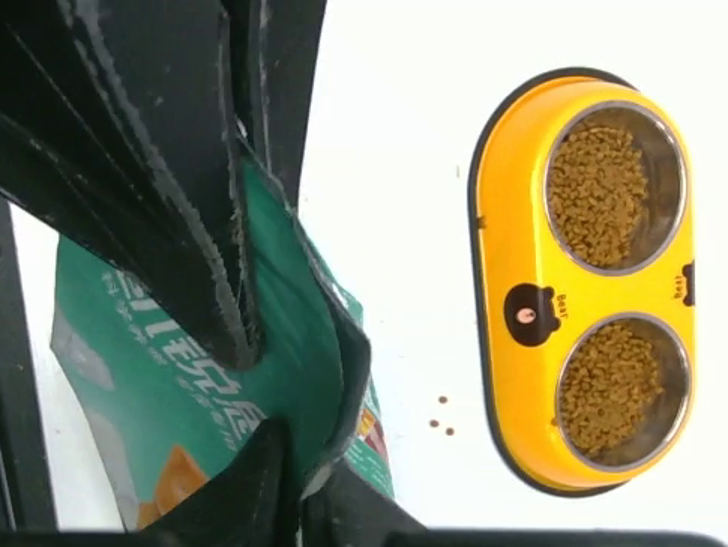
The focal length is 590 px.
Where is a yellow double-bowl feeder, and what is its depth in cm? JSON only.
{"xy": [503, 406], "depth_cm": 50.9}
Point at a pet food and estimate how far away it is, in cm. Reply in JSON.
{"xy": [596, 175], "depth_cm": 48.1}
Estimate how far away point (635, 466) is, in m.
0.514
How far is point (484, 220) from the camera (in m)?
0.491
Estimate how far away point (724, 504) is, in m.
0.604
